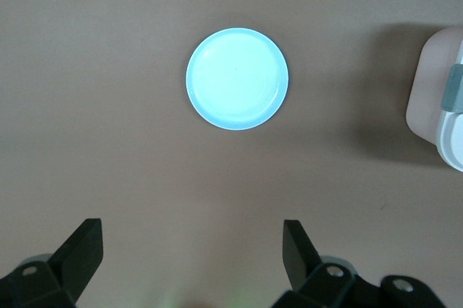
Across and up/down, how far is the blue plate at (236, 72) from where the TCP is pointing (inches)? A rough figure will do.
Just 2 inches right and 5 inches up.

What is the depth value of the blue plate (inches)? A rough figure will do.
Its depth is about 22 inches.

